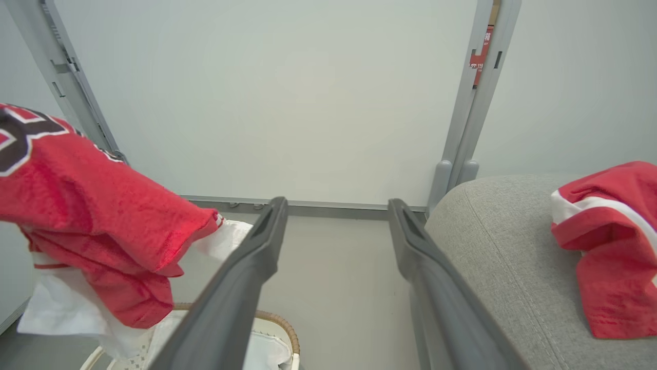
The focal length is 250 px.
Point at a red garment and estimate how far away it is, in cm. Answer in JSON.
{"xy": [605, 204], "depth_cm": 18.5}
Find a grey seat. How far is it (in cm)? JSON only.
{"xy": [489, 222], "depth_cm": 32.8}
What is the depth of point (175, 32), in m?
0.558
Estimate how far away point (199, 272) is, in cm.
66.3
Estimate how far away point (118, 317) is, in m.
0.214
